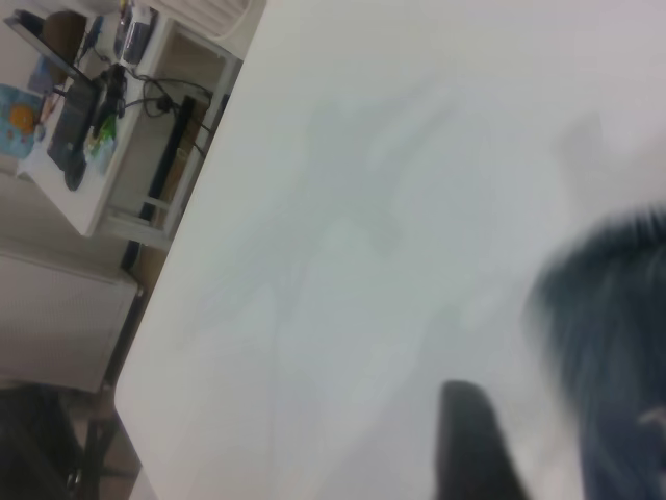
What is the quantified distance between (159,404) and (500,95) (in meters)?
0.450

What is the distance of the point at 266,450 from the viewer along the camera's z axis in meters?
0.482

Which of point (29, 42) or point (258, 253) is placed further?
point (29, 42)

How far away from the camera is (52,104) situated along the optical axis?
90.53 inches

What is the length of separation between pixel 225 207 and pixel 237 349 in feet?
0.536

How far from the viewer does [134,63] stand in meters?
1.553

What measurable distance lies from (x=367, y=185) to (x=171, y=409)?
1.028 feet

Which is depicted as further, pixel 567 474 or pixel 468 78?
pixel 468 78

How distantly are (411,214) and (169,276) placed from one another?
0.379 m

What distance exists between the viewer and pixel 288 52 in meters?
0.629

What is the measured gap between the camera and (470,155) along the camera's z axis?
0.394 metres

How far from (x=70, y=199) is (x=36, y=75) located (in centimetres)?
96.3

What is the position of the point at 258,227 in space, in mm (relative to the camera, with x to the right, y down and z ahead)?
(-64, -27, 585)

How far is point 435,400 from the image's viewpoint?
366mm

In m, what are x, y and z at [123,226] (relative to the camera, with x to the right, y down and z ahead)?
(-0.504, -0.075, 1.567)

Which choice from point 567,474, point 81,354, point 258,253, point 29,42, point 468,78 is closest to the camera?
point 567,474

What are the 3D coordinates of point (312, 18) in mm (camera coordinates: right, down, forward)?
(-14, -228, 608)

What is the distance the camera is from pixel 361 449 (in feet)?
1.321

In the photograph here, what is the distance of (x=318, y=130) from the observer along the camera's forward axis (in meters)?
0.545

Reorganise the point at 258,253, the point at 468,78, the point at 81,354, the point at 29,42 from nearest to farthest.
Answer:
1. the point at 468,78
2. the point at 258,253
3. the point at 29,42
4. the point at 81,354

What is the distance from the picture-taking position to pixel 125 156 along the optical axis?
150.5 centimetres

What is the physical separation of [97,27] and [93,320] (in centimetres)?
129.2
